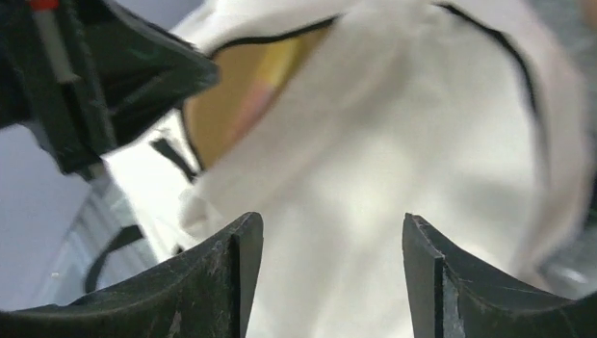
Query: Estimate the distance between the camera and the point at (208, 260). Roughly is fine.
Result: around 10 cm
Query: Estimate the distance between the camera and the point at (291, 311). Roughly is fine.
Result: around 30 cm
Query: Estimate the distance between the camera and the point at (315, 309). Roughly is fine.
Result: around 29 cm
Query: Estimate the distance between the camera and the point at (392, 43). Roughly is fine.
Result: around 28 cm
Query: Estimate the distance between the camera and the point at (190, 80). Roughly is fine.
Result: around 23 cm
Query: Estimate the distance between the camera and the point at (28, 107). Roughly is fine.
Result: around 17 cm
